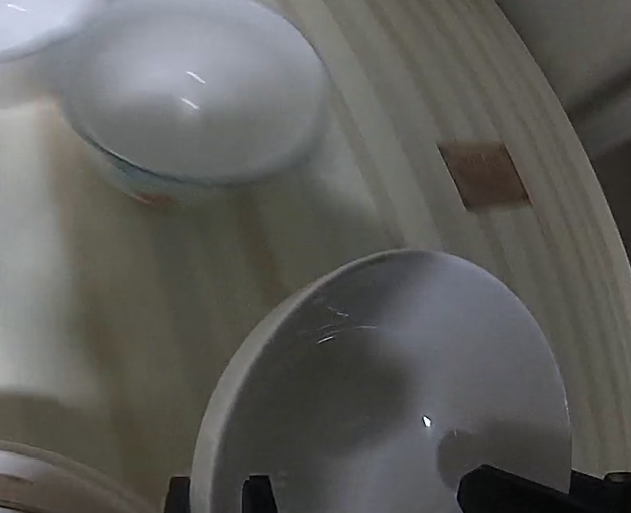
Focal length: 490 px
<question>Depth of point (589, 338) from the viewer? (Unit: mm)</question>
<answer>348 millimeters</answer>
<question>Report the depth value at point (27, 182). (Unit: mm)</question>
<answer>205 millimeters</answer>
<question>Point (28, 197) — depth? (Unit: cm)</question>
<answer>20.4 centimeters</answer>
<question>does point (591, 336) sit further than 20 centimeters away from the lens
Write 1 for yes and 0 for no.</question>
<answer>1</answer>
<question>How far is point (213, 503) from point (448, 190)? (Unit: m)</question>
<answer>0.266 meters</answer>
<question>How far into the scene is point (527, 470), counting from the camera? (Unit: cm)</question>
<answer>14.5 centimeters</answer>
